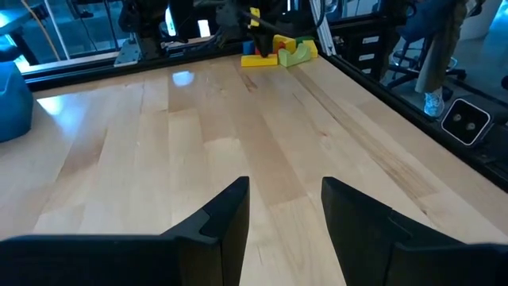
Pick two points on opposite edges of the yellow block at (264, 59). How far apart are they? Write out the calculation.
Real size ≈ 7.4 cm
Edge pixels: (241, 61), (277, 59)
Size in pixels = √((277 - 241)² + (61 - 59)²) = 36 px
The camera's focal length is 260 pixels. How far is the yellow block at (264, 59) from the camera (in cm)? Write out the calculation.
Depth = focal length × real size / size in pixels = 260 × 7.4 / 36 = 53.4 cm
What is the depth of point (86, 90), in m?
0.505
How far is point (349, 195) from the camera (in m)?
0.084
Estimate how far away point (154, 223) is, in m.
0.259
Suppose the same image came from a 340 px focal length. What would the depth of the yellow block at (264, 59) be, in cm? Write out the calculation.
Depth = focal length × real size / size in pixels = 340 × 7.4 / 36 = 69.9 cm
